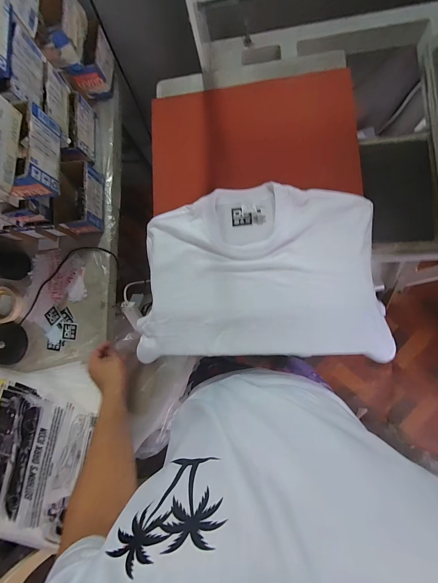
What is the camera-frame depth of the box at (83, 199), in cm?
66.4
